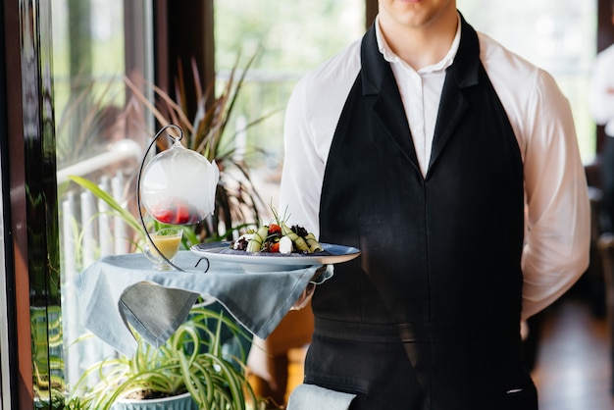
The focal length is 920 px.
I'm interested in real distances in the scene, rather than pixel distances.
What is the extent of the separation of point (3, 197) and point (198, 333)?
1.09 meters

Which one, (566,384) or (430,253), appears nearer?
(430,253)

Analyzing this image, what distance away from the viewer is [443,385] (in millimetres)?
1771

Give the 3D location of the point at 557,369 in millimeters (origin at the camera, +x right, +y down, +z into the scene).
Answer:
(1163, 763, 4277)

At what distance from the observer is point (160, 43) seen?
11.7ft

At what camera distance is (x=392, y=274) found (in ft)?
5.85

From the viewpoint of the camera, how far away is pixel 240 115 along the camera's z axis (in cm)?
714

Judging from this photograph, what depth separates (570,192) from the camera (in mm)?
1797

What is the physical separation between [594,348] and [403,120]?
3245 mm

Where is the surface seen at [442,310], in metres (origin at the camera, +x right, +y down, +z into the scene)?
(0.26, 0.20, 1.77)

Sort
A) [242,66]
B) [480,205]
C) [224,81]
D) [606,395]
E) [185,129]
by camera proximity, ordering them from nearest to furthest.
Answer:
1. [480,205]
2. [185,129]
3. [606,395]
4. [224,81]
5. [242,66]

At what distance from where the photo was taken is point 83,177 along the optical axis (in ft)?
9.00

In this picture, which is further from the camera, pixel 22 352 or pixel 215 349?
pixel 215 349

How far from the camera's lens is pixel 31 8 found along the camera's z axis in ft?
5.62

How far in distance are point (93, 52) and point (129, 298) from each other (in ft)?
5.28

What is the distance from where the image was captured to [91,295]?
155 cm

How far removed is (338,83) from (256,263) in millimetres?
501

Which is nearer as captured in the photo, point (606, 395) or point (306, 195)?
point (306, 195)

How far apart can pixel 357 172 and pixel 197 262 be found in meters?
0.39

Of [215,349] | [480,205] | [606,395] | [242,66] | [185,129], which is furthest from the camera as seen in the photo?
[242,66]

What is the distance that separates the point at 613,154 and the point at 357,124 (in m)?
4.09

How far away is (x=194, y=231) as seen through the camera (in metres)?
2.93

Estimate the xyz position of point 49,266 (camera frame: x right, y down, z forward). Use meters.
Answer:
(-0.52, 0.12, 1.85)
